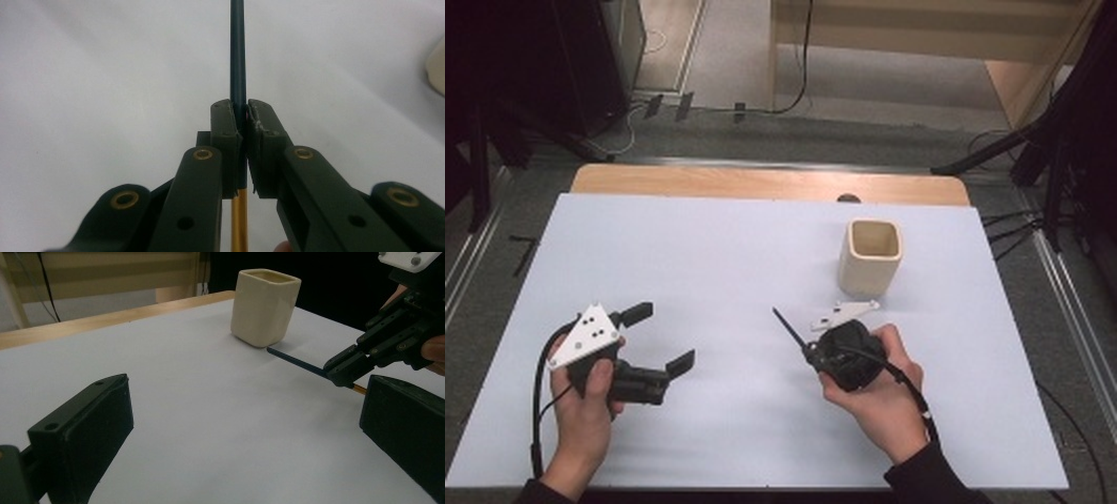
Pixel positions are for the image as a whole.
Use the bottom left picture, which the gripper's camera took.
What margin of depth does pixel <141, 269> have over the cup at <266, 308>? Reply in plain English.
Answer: That's about 120.5 cm.
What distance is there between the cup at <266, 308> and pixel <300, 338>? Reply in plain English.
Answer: Around 13.0 cm.
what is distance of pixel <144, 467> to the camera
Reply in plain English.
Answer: Its depth is about 19.7 cm.
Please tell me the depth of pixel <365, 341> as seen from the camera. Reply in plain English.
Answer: Its depth is about 23.5 cm.
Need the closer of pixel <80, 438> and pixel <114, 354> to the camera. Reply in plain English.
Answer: Pixel <80, 438>, by the look of it.
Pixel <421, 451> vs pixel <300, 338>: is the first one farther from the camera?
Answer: Nope
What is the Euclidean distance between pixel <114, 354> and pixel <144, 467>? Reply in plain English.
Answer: 19.0 cm or so.
